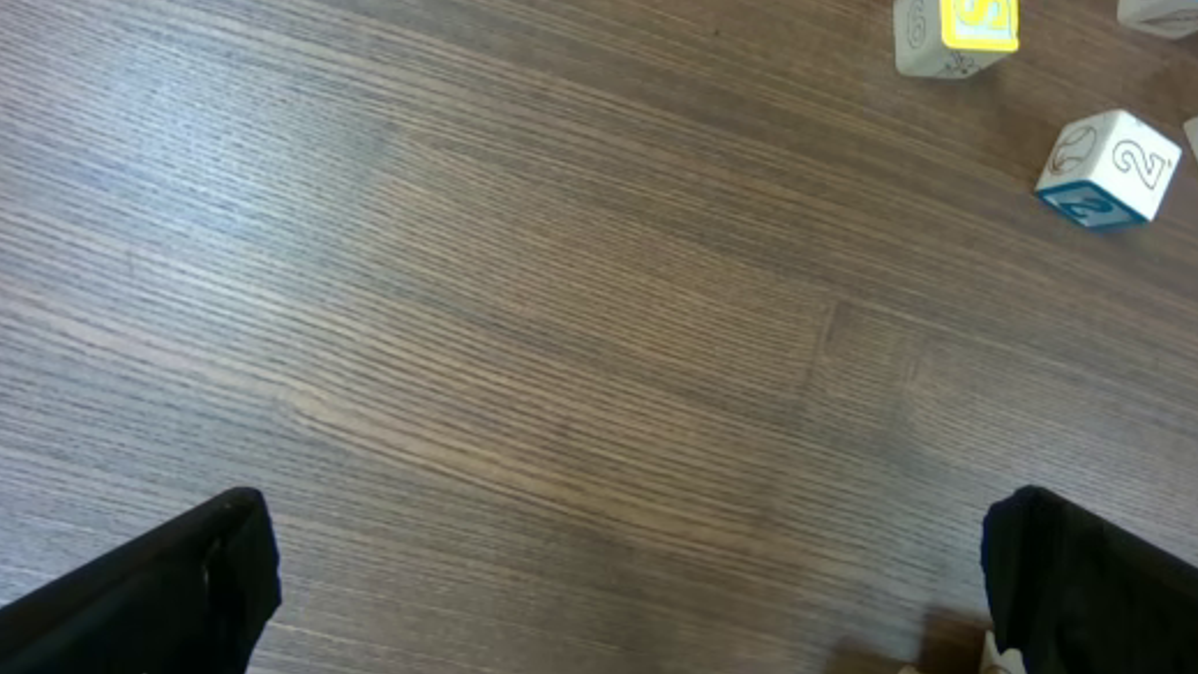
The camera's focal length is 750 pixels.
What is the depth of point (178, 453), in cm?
22.4
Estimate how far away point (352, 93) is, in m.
0.243
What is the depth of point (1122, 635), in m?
0.074
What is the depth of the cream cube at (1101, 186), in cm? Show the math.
True span ~ 4.2 cm
Endpoints: (1082, 225), (1136, 118)
Span in pixels = sqrt((1136 - 1082)**2 + (225 - 118)**2) = 120 px
Depth = focal length * true span / span in pixels = 750 * 4.2 / 120 = 26.2 cm
